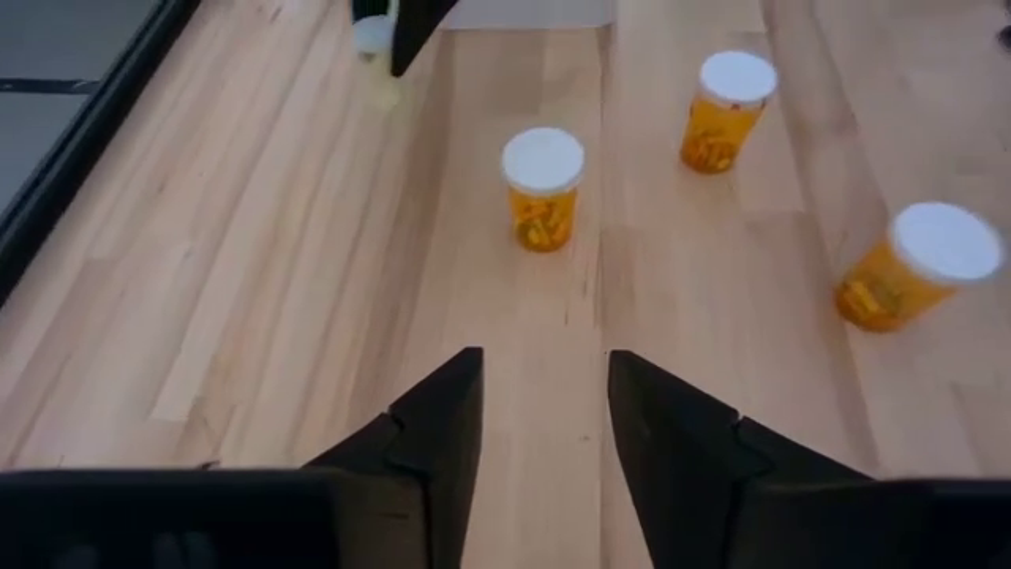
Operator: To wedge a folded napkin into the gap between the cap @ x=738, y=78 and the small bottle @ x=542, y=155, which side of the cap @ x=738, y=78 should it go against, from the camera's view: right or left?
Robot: left
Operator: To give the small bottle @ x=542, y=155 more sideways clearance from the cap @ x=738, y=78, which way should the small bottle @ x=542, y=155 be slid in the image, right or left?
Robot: left
